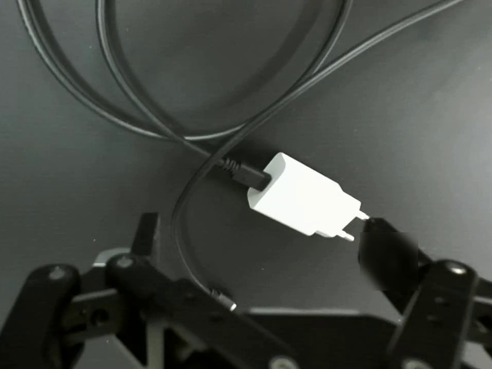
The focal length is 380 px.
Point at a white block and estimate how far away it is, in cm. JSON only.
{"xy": [305, 197], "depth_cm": 23.9}
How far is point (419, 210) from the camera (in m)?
0.278
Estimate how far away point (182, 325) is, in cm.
8.4
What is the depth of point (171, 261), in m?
0.292
